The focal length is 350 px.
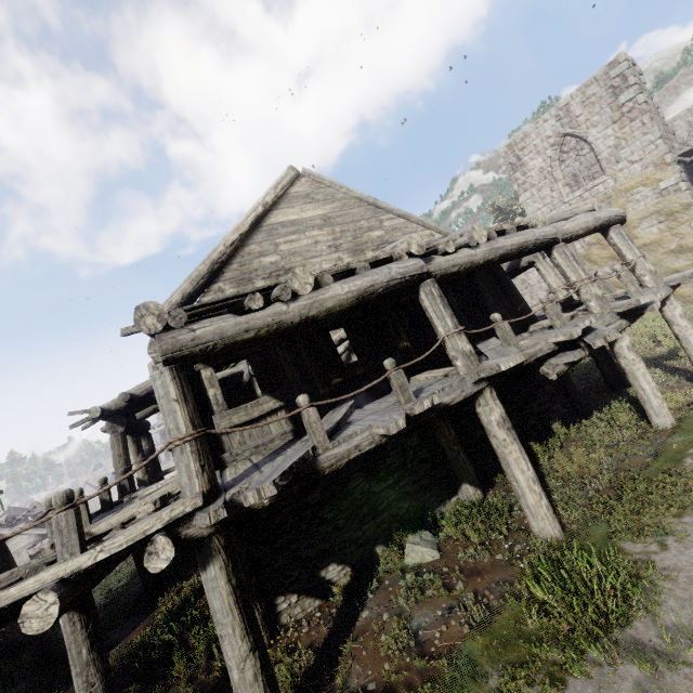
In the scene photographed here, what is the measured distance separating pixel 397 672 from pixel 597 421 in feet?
24.8

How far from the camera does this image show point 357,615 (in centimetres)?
557

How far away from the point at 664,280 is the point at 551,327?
10.5 feet

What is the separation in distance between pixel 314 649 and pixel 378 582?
1466 millimetres

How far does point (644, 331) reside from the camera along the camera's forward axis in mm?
15016

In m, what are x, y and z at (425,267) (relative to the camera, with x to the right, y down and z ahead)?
(1.41, -1.41, 6.21)

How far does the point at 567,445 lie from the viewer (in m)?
8.43

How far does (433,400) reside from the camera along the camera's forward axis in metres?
4.99

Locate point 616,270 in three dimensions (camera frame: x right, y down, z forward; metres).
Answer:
(6.56, -1.85, 8.41)

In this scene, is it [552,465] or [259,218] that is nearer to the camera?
[552,465]

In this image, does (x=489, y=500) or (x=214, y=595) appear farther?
(x=489, y=500)

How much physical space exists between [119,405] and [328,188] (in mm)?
8508

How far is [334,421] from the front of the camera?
19.0ft

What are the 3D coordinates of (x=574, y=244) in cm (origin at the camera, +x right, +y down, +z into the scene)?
(1117, -502, 1698)

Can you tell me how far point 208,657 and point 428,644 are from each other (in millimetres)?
3993

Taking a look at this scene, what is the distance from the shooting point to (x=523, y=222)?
8148 millimetres

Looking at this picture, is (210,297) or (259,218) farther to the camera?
(259,218)

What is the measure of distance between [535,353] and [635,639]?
4294 mm

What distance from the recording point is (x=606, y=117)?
625 inches

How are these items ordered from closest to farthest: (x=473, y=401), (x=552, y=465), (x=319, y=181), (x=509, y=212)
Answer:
(x=473, y=401)
(x=552, y=465)
(x=319, y=181)
(x=509, y=212)

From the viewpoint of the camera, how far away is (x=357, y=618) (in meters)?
5.50

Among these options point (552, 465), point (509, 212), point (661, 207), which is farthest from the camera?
point (509, 212)

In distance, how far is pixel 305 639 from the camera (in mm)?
5496
